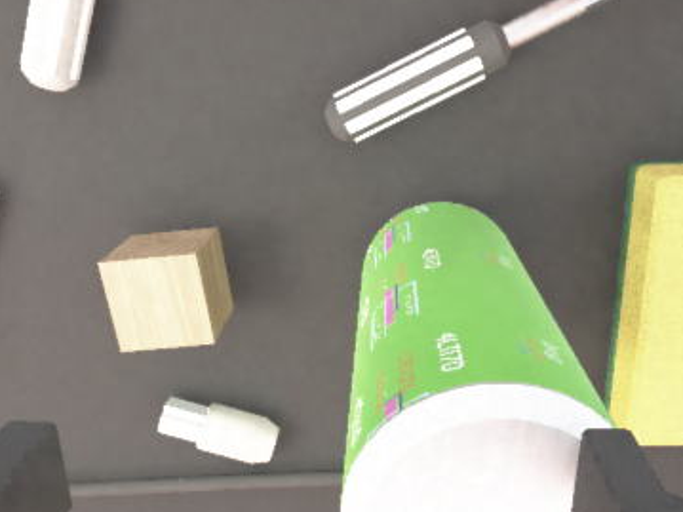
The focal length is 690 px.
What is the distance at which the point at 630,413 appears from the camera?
0.735 feet

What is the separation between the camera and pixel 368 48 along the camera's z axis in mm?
219

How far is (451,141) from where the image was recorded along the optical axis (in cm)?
22.7

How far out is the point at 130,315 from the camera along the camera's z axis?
0.720ft

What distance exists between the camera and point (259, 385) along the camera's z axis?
0.259 meters

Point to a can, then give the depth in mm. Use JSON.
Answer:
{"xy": [465, 421], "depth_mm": 107}

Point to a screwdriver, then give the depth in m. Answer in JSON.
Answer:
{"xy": [451, 65], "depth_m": 0.205}

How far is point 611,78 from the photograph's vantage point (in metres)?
0.217

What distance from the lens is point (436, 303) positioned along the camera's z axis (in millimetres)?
146

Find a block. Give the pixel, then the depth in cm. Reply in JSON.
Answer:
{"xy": [168, 290], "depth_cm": 21.6}

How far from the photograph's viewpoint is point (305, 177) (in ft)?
0.766

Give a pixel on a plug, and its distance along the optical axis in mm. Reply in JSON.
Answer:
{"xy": [221, 429], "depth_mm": 251}
